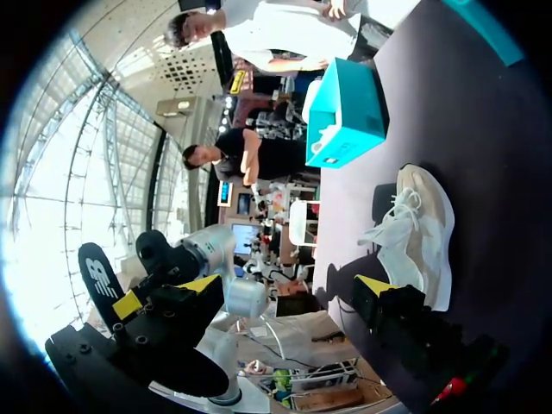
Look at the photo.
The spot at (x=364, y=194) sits 0.5 m from the camera.
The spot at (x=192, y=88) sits 4.6 m from the camera.
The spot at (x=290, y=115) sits 3.5 m from the camera.
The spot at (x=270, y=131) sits 4.7 m from the camera.
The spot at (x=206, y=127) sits 5.6 m from the camera.
